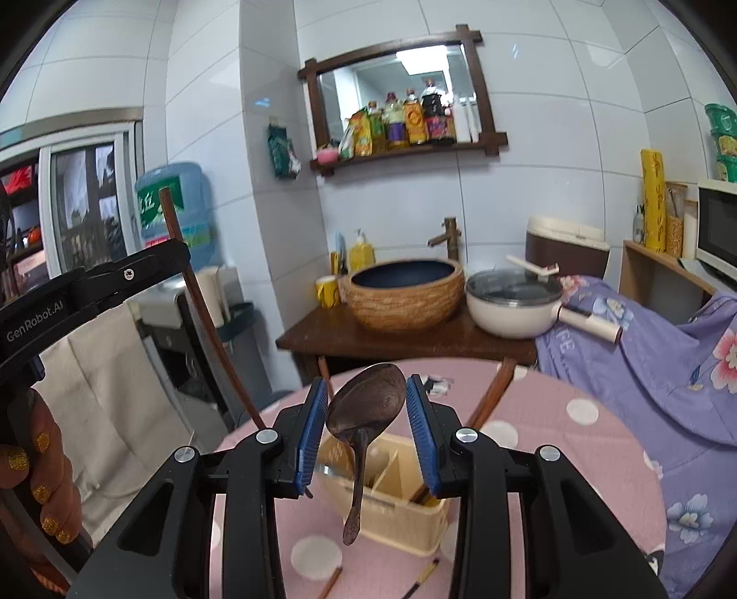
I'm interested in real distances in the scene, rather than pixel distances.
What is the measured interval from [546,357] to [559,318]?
0.344 feet

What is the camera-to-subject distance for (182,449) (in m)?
0.064

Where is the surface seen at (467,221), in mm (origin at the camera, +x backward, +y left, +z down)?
(-988, -374, -334)

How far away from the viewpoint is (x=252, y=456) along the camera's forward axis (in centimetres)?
6.7

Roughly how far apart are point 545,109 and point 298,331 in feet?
4.039

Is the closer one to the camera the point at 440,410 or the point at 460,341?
the point at 440,410

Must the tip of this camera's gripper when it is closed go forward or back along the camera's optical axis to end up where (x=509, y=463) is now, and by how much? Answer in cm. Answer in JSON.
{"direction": "back", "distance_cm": 6.2}

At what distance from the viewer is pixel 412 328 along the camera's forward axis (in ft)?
2.566

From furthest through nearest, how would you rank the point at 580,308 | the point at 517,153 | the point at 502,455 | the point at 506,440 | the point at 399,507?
the point at 517,153 > the point at 580,308 > the point at 506,440 > the point at 399,507 > the point at 502,455

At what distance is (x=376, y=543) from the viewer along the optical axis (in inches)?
10.75

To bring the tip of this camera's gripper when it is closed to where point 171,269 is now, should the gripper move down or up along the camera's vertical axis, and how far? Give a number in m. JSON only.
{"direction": "up", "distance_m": 0.058}

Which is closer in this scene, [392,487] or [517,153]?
[392,487]

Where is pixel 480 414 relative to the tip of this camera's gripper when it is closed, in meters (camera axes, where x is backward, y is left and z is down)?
(-0.083, -0.092, 0.050)

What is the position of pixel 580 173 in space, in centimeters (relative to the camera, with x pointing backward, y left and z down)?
(-74.1, -79.0, -50.9)

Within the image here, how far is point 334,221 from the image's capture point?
1.169 m

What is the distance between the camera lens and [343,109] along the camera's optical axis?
38.31 inches

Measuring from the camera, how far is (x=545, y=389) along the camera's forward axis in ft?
1.566

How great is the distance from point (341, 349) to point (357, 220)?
0.584 meters

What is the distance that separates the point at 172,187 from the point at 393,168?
0.798 metres

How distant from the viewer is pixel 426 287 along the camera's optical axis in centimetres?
72.4

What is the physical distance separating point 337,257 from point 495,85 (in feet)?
3.157

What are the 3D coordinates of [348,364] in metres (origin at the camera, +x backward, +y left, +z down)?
(-0.945, 0.067, 0.182)

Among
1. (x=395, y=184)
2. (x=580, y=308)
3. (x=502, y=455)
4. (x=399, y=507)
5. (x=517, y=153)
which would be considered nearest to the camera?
(x=502, y=455)

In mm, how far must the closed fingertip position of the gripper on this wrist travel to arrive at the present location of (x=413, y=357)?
619

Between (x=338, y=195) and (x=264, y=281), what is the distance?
1.618ft

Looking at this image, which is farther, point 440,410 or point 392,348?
point 392,348

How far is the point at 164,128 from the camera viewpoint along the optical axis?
2.630 feet
